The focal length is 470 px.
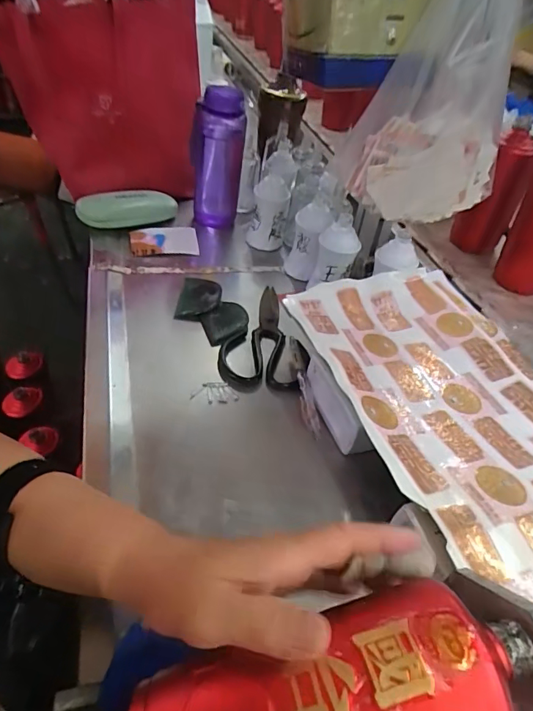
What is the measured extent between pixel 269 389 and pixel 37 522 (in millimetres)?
286

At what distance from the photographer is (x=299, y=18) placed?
1.563 feet

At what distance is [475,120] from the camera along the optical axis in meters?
0.476

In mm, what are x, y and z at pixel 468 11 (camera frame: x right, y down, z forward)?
(184, -313, 426)

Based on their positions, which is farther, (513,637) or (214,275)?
(214,275)

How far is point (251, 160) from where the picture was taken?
74.3 cm

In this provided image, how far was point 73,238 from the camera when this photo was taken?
1.628m

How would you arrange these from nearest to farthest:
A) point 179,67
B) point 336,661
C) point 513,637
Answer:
1. point 336,661
2. point 513,637
3. point 179,67

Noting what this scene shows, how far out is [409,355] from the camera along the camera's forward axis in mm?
519

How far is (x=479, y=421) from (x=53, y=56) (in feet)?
2.230

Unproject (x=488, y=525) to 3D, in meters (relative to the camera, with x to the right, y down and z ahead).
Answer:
(0.166, 0.127, 0.351)

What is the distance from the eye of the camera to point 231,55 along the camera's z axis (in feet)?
4.606

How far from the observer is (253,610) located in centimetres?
21.4

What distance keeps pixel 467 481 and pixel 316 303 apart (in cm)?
25.2

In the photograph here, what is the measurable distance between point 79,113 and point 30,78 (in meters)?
0.074

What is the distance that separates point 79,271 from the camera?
1673 mm

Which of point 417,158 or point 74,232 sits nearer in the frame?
point 417,158

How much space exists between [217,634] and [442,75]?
49.5cm

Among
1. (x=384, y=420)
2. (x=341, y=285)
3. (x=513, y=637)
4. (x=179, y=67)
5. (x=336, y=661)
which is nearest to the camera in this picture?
(x=336, y=661)

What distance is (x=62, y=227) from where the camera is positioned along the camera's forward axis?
162.6cm

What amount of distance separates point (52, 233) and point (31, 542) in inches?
62.06

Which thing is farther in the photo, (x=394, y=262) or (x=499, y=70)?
(x=394, y=262)

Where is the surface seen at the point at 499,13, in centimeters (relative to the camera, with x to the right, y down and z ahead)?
(22.0, -32.3, 44.3)
